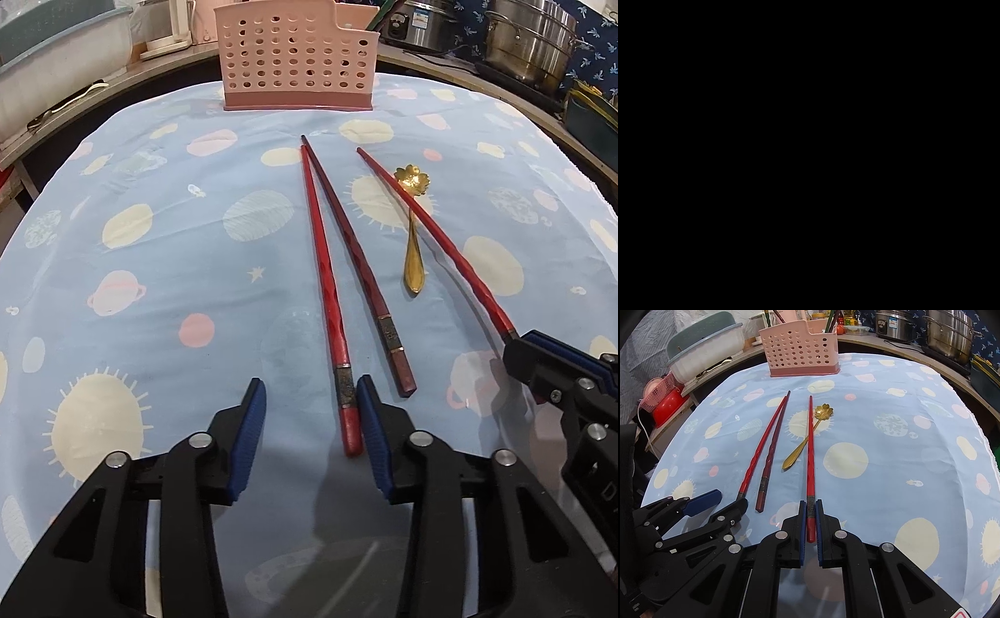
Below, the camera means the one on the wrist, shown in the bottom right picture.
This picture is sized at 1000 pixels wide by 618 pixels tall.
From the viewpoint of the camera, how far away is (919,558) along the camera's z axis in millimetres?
88

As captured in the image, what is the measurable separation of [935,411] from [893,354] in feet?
1.591

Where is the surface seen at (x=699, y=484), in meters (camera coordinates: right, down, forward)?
(-0.166, 0.030, 0.182)

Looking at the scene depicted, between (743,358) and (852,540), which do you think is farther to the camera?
(743,358)

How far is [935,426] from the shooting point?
0.168 m

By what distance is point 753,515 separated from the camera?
0.476 ft

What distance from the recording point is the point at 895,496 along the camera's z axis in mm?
131

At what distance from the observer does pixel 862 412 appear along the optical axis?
0.210m

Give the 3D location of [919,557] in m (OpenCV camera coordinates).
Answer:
(0.098, 0.083, 0.088)

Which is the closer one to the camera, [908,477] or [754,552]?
[754,552]

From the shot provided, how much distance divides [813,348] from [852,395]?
155 mm

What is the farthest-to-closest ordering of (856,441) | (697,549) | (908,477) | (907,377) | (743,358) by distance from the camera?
(743,358) → (907,377) → (856,441) → (908,477) → (697,549)

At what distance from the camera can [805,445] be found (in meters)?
0.191

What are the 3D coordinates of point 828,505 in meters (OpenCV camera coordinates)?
(0.018, 0.040, 0.141)

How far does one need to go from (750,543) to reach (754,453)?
116 mm

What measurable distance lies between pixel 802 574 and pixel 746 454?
0.542ft

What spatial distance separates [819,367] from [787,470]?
0.270m

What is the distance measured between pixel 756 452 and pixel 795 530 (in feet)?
0.458

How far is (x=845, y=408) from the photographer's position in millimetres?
221

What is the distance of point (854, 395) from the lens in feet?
0.783

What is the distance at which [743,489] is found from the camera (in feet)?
0.529

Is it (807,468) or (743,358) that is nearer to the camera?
(807,468)

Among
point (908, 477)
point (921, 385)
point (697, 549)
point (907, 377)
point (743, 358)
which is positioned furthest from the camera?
point (743, 358)
